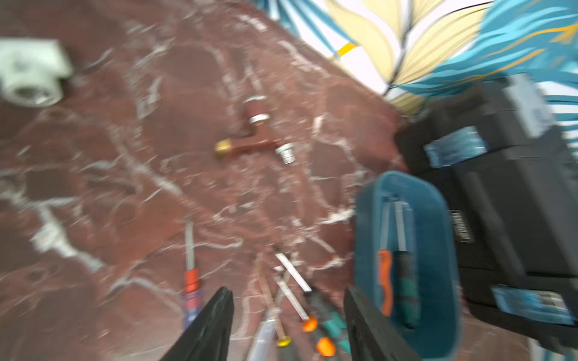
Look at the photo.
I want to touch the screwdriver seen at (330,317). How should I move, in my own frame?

right by 5.6 cm / down by 19.1 cm / forward by 10.3 cm

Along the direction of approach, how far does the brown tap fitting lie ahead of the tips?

23.8 cm

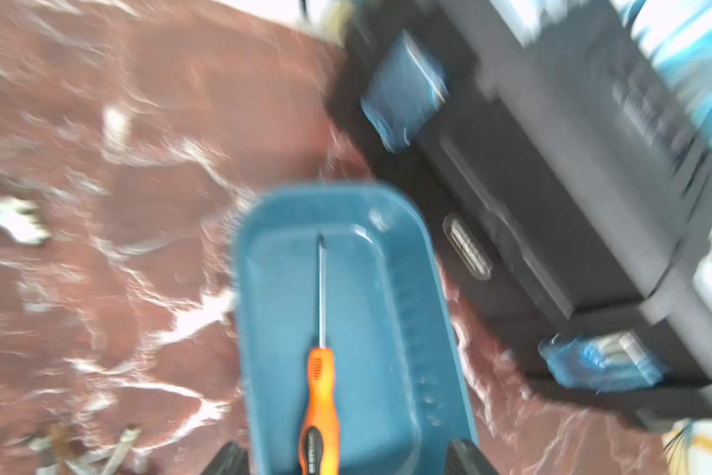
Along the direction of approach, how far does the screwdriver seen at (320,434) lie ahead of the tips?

13.1 cm

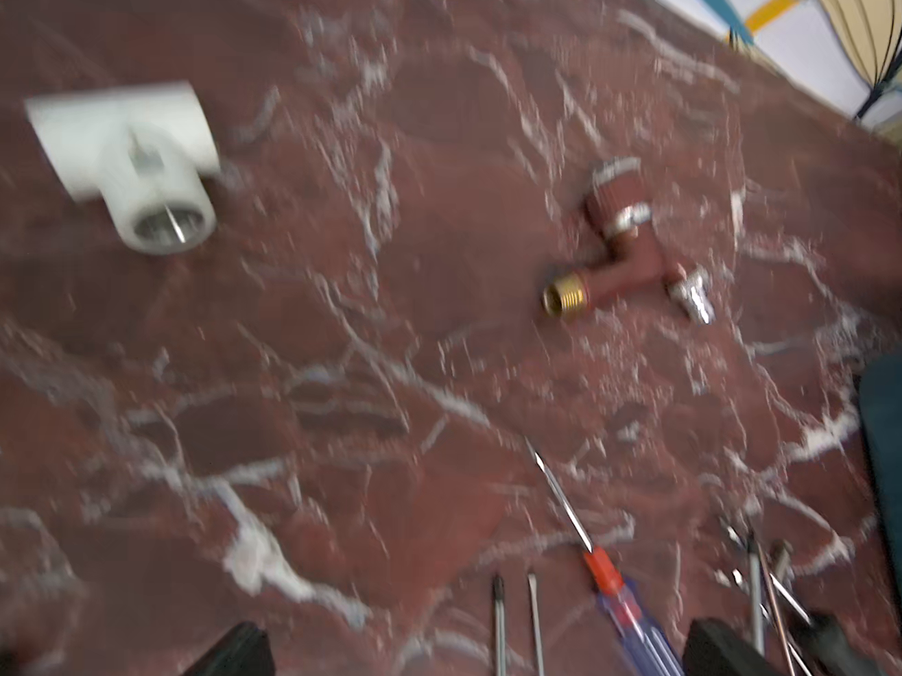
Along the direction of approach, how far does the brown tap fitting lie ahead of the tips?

22.9 cm

